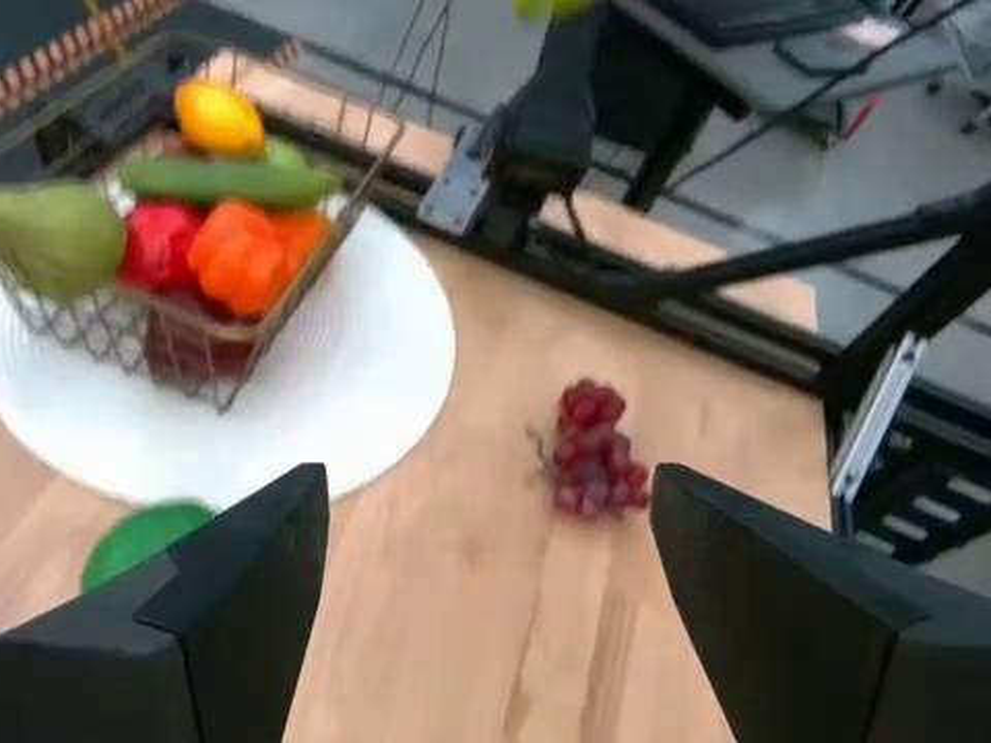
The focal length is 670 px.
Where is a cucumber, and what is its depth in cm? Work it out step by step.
Pixel: (203, 182)
Opposite edges: (118, 176), (337, 188)
Size in pixels = sqrt((337 - 118)^2 + (188 - 176)^2) = 219 px
Real size: about 16.3 cm
Depth = focal length * real size / size in pixels = 670 * 16.3 / 219 = 49.9 cm
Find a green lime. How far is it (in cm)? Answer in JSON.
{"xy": [143, 535], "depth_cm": 37.1}
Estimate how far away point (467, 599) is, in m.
0.450
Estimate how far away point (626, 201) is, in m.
1.783
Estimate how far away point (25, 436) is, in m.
0.447
